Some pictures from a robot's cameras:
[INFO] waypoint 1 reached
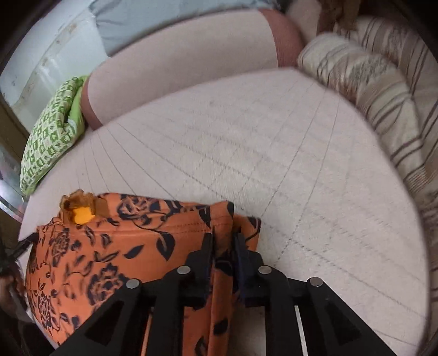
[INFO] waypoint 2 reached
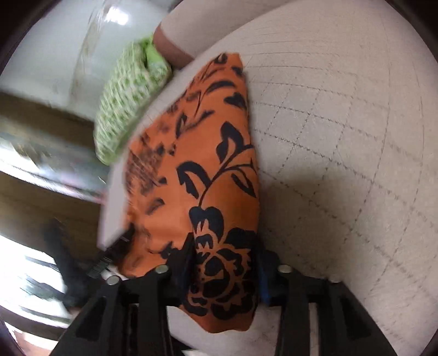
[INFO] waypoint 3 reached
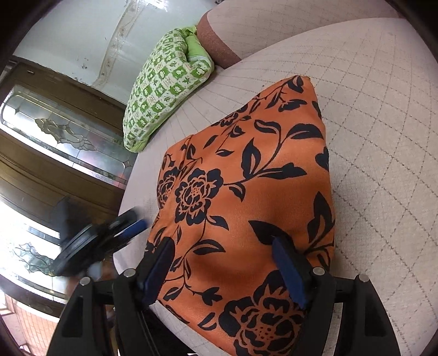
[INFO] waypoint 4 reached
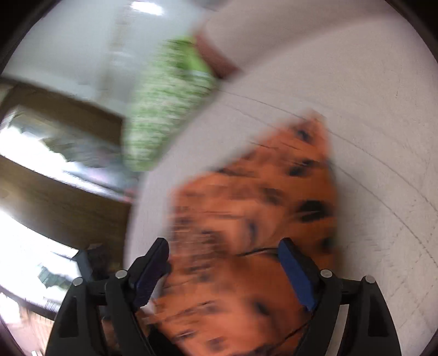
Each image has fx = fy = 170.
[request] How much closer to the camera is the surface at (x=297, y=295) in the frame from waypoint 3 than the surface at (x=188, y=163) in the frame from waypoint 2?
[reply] 2.5 inches
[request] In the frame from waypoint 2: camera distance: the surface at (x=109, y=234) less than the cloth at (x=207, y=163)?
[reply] nope
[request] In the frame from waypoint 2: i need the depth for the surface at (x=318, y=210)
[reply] 4.2 inches
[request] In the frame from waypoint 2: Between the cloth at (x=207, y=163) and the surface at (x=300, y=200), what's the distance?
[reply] 2.9 inches
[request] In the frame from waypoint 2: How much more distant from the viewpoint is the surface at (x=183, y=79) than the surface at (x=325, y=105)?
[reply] 11.6 inches
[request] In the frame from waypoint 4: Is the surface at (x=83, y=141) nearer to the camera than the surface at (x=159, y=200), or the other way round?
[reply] the surface at (x=159, y=200)
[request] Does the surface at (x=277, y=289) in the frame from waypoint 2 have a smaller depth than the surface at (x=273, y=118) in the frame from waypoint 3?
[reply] yep
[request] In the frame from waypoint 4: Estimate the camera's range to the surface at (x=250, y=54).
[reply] 13.1 inches
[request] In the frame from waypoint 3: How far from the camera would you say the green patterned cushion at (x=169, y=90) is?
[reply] 18.5 inches
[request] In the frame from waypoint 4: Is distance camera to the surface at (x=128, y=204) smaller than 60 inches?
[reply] yep
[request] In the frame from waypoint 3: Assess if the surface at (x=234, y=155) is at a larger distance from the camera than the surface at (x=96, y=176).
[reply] nope
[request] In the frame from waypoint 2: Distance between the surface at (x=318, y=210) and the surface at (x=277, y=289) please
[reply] 2.8 inches
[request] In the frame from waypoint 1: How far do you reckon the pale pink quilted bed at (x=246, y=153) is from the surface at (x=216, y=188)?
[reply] 2.8 inches
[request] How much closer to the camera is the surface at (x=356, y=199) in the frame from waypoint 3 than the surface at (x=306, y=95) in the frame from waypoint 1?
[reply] 7.1 inches
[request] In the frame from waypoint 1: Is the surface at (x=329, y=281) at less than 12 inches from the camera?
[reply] yep
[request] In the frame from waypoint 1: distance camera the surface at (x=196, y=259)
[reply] 3.6 inches
